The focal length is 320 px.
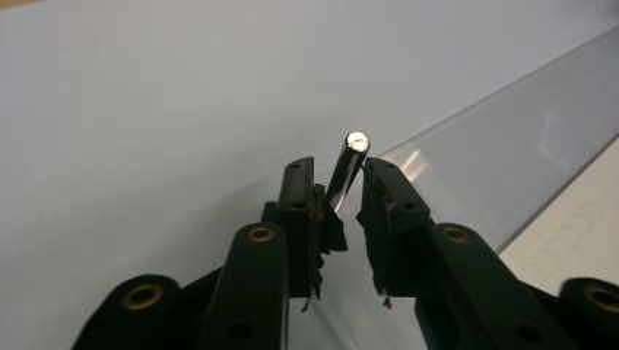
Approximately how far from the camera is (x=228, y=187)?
0.451 ft

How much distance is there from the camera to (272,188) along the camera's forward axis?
139 millimetres

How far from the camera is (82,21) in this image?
170 millimetres

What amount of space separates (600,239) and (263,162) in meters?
0.159

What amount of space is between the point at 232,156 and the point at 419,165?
0.290 feet

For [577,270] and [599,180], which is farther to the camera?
[599,180]

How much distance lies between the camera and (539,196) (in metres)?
0.152

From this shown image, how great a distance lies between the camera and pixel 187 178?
0.451 ft

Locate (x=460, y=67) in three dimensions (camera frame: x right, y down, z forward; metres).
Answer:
(0.090, -0.063, 0.186)

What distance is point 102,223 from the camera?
125 mm

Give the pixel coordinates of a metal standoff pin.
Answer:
(349, 166)

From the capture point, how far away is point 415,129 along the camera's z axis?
162 mm

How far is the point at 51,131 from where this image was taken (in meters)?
0.140

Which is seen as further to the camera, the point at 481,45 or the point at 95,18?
the point at 481,45

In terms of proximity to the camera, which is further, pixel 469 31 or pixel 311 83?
pixel 469 31

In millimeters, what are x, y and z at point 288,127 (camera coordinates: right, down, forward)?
(-10, -23, 154)

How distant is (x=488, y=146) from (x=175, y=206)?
15.4 centimetres
